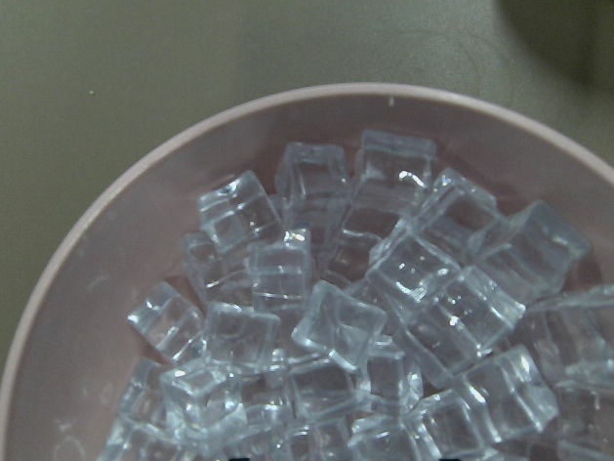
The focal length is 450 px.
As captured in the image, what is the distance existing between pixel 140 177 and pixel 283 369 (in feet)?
0.263

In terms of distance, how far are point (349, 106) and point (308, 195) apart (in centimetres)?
3.6

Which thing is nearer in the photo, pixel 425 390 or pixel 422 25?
pixel 425 390

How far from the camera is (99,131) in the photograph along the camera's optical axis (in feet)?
0.789

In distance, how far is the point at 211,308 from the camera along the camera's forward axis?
0.529 feet

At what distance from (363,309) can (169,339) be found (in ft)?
0.232

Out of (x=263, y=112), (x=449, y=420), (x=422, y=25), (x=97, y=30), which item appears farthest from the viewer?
(x=97, y=30)

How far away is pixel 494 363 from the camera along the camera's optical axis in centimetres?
14.8

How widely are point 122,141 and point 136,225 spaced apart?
0.118 meters

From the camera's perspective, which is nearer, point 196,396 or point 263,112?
point 263,112

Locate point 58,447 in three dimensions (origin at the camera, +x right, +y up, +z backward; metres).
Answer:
(-0.076, -0.067, -0.138)

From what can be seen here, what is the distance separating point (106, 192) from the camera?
12.8 cm

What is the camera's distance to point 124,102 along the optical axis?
241 mm

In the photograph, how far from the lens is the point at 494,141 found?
0.129 meters

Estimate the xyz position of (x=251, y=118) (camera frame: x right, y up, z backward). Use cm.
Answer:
(-1.6, 3.2, -13.0)

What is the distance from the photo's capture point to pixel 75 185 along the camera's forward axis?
0.238 meters

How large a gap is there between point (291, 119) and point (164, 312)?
0.083m

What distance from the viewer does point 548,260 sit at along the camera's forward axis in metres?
0.141

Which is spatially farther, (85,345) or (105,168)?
(105,168)

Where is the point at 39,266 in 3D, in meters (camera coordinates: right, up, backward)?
(-0.139, -0.019, -0.235)

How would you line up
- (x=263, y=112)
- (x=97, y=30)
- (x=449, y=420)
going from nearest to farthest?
1. (x=263, y=112)
2. (x=449, y=420)
3. (x=97, y=30)

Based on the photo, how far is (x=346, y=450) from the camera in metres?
0.153

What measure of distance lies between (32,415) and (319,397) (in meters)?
0.087
